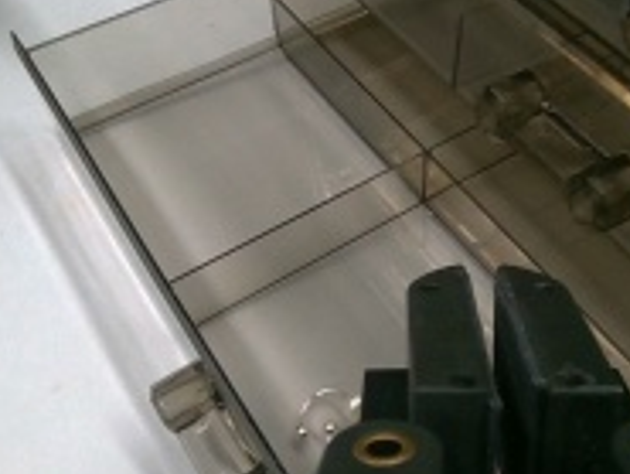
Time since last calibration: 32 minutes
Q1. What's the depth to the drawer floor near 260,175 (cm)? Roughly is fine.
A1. Approx. 19 cm

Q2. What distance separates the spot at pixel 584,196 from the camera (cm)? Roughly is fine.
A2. Approx. 12 cm

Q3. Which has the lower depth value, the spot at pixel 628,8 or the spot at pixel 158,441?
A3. The spot at pixel 628,8

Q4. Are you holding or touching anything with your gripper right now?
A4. No, my gripper doesn't appear to be holding or touching anything.

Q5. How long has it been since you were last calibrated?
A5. It has been 32 minutes since my last calibration.

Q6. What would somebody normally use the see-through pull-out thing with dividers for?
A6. Storing and organising small items

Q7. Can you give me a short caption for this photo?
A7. Gripper above an open clear drawer

